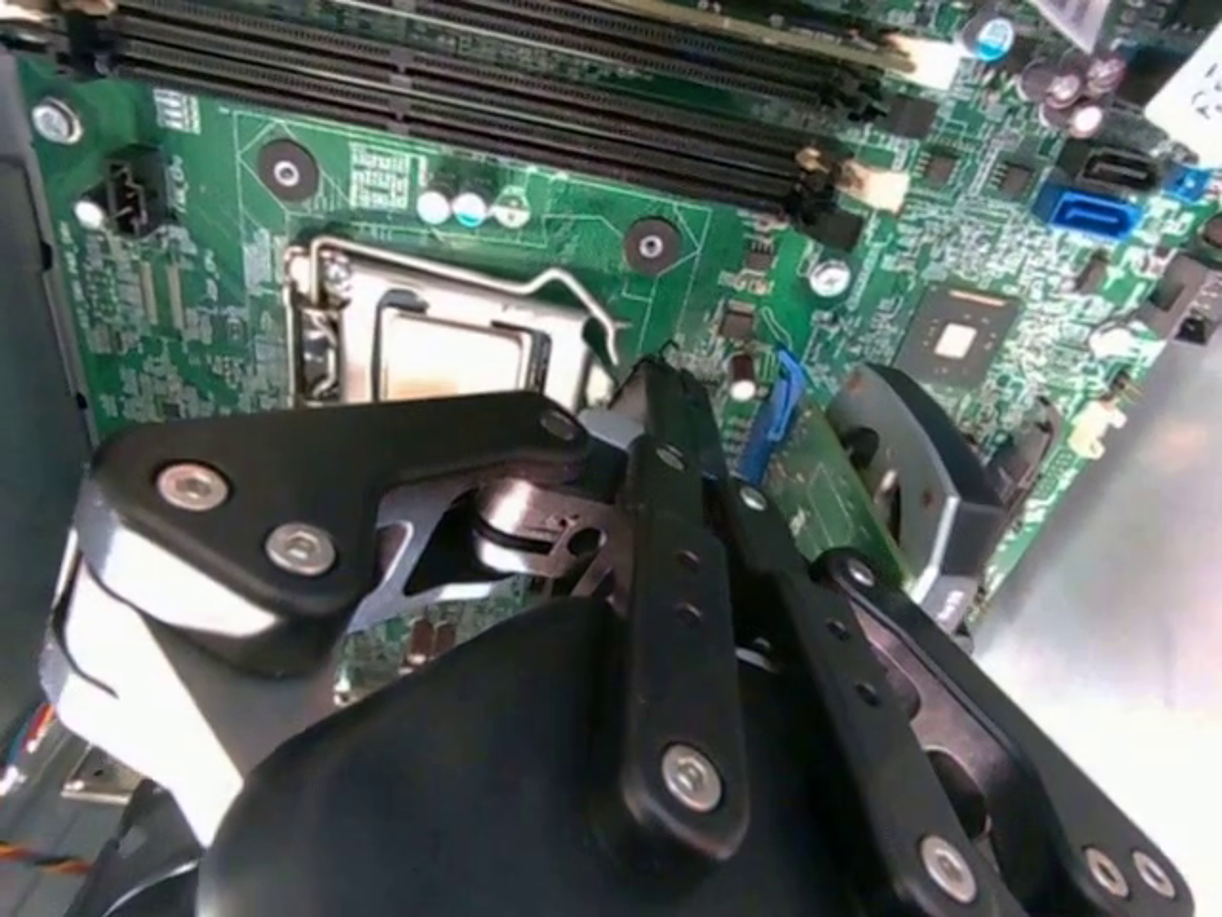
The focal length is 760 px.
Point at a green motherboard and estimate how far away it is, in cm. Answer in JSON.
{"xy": [176, 310], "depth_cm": 17.1}
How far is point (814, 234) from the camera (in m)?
0.140
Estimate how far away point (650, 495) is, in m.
0.105
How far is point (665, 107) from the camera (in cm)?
14.0
